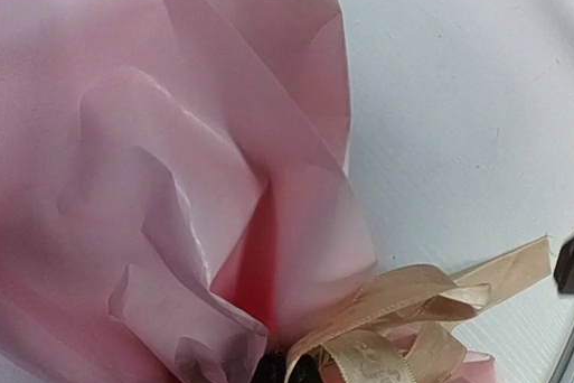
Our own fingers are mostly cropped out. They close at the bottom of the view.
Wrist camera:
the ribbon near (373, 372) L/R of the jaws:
right
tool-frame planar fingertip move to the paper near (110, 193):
left by 0.04 m; up by 0.05 m
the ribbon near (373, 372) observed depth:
0.09 m
